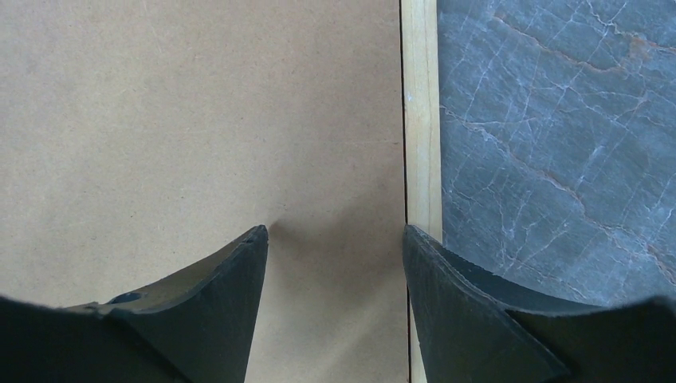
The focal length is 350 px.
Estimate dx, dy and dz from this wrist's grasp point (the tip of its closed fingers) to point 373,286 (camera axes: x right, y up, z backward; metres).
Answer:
(0.019, -0.028, -0.016)

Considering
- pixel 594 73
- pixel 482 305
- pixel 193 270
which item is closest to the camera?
pixel 482 305

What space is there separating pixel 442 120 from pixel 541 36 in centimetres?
5.9

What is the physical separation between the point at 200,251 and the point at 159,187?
0.123ft

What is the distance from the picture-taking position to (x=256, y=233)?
13.4 centimetres

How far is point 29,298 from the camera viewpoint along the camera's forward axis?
17.7 cm

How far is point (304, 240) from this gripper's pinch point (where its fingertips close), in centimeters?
2.2

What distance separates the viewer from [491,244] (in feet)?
0.54

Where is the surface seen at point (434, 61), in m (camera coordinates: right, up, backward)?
(0.045, 0.060, -0.158)

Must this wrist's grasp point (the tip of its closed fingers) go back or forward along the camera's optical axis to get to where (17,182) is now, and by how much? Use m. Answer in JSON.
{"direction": "forward", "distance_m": 0.024}

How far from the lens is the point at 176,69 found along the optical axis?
163mm

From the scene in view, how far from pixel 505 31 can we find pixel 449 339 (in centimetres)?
14.1

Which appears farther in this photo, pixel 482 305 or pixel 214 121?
pixel 214 121

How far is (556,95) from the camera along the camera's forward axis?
0.522 ft

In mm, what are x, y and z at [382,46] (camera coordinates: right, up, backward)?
(21, 67, -158)

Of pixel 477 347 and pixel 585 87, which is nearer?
pixel 477 347

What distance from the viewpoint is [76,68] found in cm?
16.6

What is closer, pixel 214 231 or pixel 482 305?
pixel 482 305

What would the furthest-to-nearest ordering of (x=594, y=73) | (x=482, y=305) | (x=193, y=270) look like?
(x=594, y=73) → (x=193, y=270) → (x=482, y=305)

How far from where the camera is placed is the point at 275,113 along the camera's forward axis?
0.16 meters

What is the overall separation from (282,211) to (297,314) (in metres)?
0.05

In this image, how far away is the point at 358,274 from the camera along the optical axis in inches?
6.50

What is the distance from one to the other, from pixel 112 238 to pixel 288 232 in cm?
9.1

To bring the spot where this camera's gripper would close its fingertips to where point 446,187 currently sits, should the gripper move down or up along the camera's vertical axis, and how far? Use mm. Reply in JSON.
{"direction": "up", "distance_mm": 20}

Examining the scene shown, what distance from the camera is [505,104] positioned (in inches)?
6.32

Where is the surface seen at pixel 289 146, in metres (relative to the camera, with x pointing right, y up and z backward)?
(-0.022, 0.022, -0.163)

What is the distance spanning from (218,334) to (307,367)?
0.304 feet
